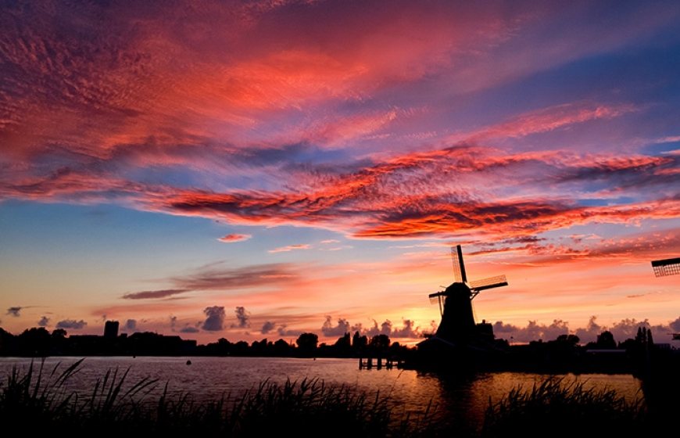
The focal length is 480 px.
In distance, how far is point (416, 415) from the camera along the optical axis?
42.1m

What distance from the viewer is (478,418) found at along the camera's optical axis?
40.5 m

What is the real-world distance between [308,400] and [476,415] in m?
33.8

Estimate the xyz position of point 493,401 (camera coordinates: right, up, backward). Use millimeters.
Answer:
(16086, -19115, -50594)

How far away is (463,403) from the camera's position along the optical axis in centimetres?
5144

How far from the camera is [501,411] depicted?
48.9ft

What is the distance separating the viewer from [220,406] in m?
11.9

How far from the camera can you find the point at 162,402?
408 inches

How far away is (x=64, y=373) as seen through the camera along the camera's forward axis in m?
9.40

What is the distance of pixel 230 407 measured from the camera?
4681 centimetres

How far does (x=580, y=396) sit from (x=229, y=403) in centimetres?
4028

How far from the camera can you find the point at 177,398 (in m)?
62.0

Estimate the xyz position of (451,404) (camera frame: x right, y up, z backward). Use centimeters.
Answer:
(1169, -1948, -5069)

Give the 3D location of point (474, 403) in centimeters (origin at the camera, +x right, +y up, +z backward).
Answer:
(1448, -1977, -5188)
